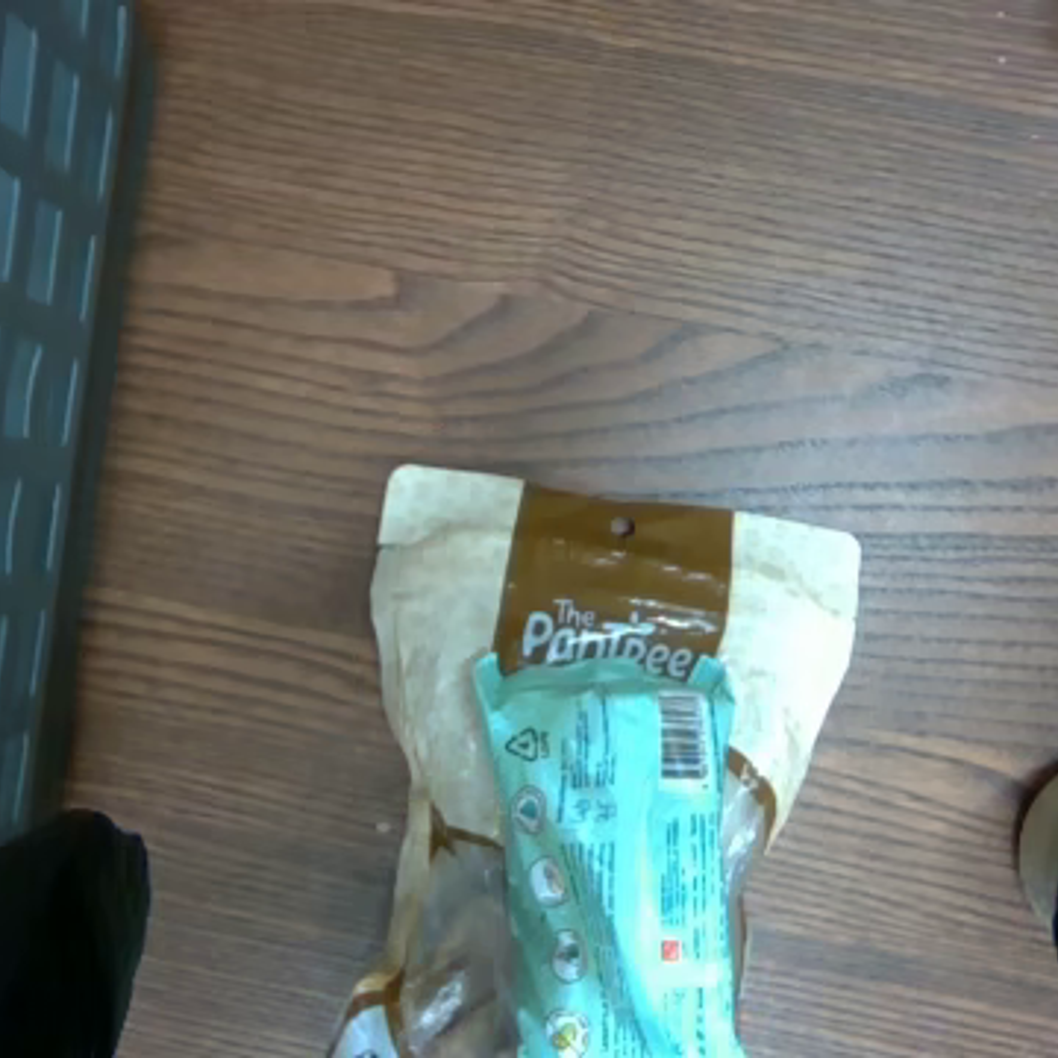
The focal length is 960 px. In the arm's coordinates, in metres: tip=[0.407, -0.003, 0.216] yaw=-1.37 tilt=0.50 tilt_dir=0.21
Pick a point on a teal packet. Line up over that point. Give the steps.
Teal packet: at (609, 736)
Spot straight below the gripper: (591, 673)
Error right in the image ≈ 0.005 m
Error up in the image ≈ -0.016 m
Image right, in the arm's axes = (cos(yaw), sin(yaw)) = (cos(-1.37), sin(-1.37)) = (0.199, -0.980)
Image up, in the arm's axes = (-sin(yaw), cos(yaw)) = (0.980, 0.199)
Move = error right * image right + error up * image up = 0.005 * (0.199, -0.980) + (-0.016) * (0.980, 0.199) = (-0.015, -0.008) m
Target = tip + move = (0.407, -0.003) + (-0.015, -0.008) = (0.392, -0.011) m
Length of the move = sqrt((-0.015)^2 + (-0.008)^2) = 0.017 m
Lined up before moving (within 0.02 m)? 0.017 < 0.02, so yes
